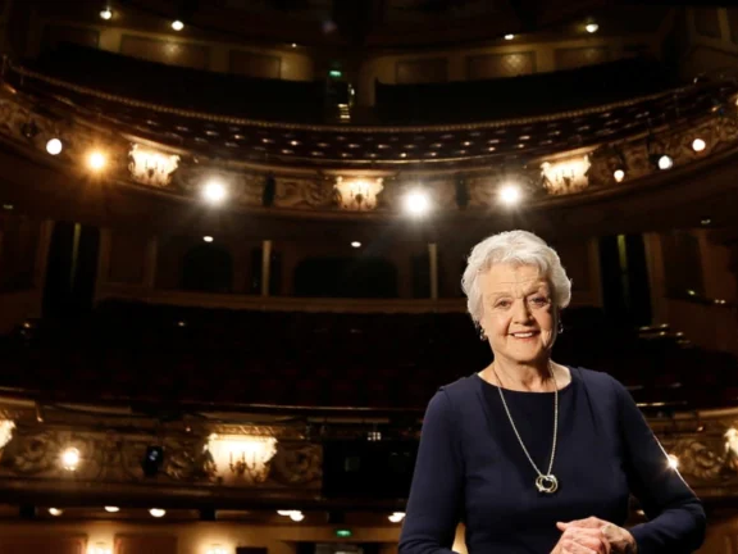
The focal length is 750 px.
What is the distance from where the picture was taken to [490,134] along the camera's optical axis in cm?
1083

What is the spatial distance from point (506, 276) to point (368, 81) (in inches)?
507

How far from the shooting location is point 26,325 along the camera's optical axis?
28.7ft

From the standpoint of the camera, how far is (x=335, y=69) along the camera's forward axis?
1347cm

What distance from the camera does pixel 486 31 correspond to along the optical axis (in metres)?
13.0

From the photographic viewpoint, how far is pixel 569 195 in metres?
8.36

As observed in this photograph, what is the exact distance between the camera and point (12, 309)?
375 inches

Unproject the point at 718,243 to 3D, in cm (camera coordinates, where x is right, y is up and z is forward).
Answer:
(458, 45, 976)

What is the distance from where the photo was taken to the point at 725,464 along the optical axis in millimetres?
5998

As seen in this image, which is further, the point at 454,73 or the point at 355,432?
the point at 454,73

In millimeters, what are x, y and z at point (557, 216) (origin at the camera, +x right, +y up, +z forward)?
(2190, 705, 8673)

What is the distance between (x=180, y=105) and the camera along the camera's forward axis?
37.4 ft

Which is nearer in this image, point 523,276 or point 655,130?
point 523,276

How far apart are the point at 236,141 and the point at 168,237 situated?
1753 mm

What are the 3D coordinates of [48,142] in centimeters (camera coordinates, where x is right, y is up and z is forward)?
(-309, 129, 733)

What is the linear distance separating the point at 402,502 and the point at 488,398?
512cm

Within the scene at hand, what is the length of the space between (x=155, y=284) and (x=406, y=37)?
625cm

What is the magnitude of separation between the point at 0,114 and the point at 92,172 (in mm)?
1019

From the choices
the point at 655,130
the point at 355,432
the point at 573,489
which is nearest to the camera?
the point at 573,489

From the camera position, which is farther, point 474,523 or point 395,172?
point 395,172

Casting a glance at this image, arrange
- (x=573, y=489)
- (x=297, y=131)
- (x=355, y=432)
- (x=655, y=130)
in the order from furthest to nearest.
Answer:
(x=297, y=131)
(x=655, y=130)
(x=355, y=432)
(x=573, y=489)

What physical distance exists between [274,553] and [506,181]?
15.5ft

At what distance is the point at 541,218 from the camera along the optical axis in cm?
874
